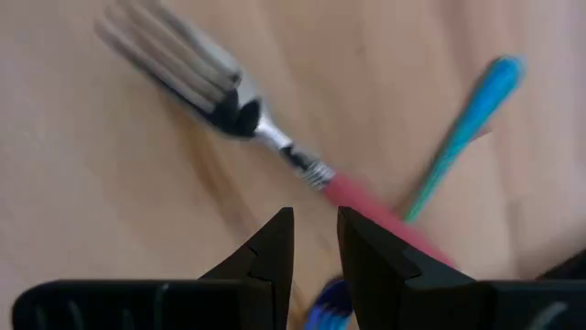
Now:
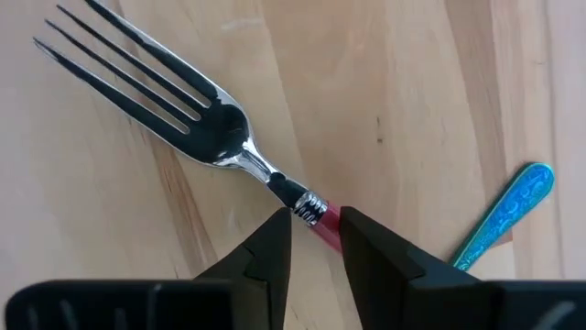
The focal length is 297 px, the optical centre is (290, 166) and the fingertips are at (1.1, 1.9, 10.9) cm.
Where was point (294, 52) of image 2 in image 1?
out of view
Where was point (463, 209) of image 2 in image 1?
[441, 114]
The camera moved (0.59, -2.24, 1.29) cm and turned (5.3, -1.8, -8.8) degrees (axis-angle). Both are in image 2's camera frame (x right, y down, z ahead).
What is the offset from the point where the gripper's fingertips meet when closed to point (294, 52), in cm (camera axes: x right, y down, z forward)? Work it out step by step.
Same point in image 1: out of view, so can't triangulate
Depth by eye: about 10.9 cm
Right of the camera = (x - centre x) * depth / focal length = (294 - 290) * 10.9 / 297 = 0.1 cm
Down from the camera = (y - centre y) * depth / focal length = (52 - 166) * 10.9 / 297 = -4.2 cm
From the fingertips = (right, down, depth) - fingertips = (0.1, -4.2, 10.9) - (1.1, 1.9, 10.9) = (-1.0, -6.1, 0.0) cm
Between the fingers? no
